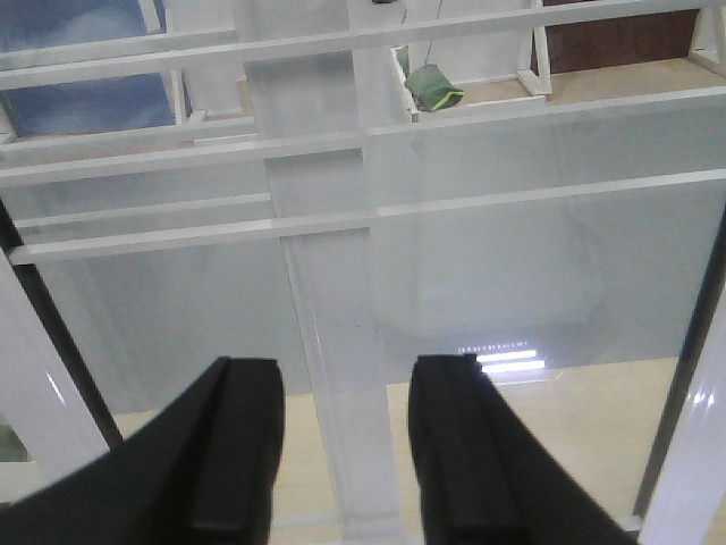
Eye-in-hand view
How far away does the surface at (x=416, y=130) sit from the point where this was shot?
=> Approx. 0.399 metres
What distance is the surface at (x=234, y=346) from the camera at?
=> Approx. 0.539 metres
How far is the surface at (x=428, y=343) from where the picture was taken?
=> Approx. 0.543 metres
